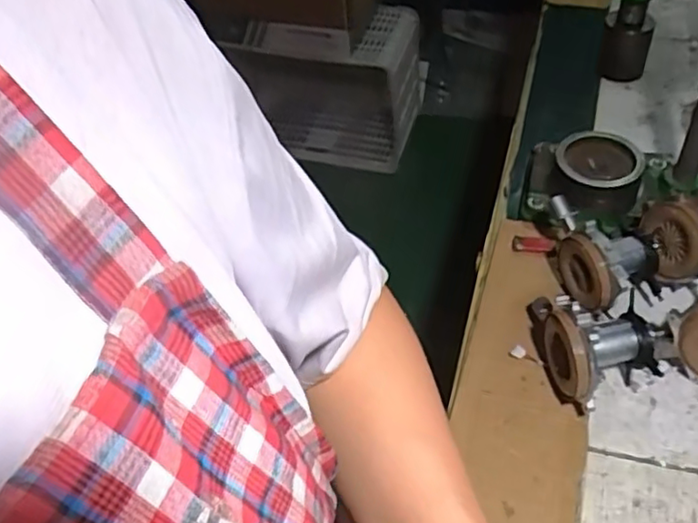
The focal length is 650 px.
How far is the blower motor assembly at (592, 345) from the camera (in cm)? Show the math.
Opposite edges: (537, 338), (656, 338)
Actual size ≈ 13.4 cm
Size in pixels = 656 - 537 = 119 px
Distance = focal length * actual size / size in pixels = 650 * 13.4 / 119 = 73.2 cm
